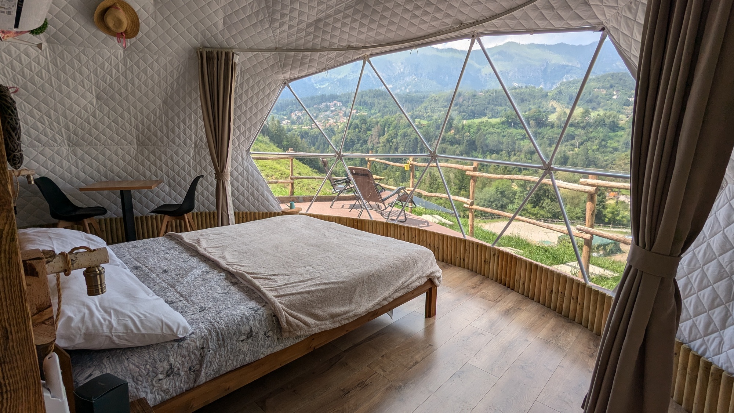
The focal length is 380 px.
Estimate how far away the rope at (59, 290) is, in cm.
79.5
